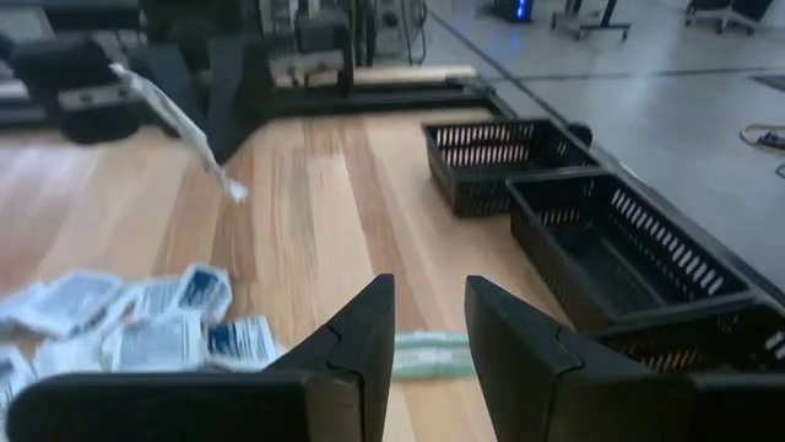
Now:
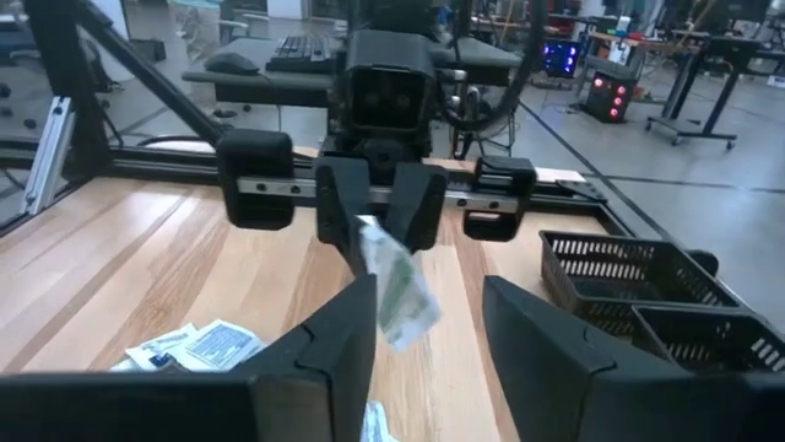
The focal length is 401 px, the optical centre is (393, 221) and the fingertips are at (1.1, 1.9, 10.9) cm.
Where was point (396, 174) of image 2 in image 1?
[210, 51]
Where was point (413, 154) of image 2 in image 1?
[227, 28]
